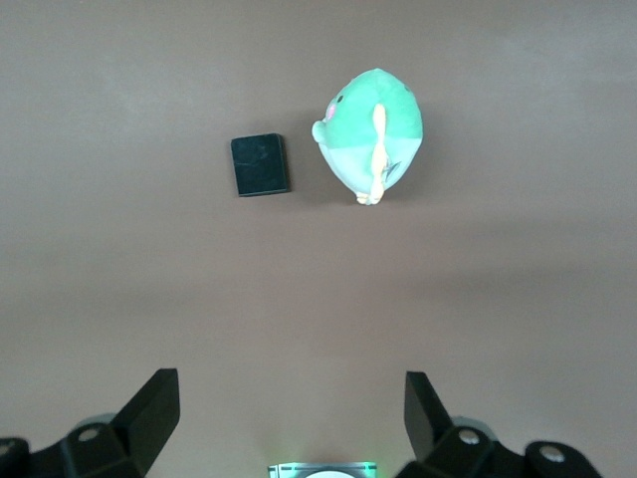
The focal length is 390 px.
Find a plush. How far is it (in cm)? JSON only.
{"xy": [370, 133], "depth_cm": 37.6}
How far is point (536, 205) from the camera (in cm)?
56.6
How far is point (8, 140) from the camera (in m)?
0.565
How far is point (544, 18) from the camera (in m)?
0.507
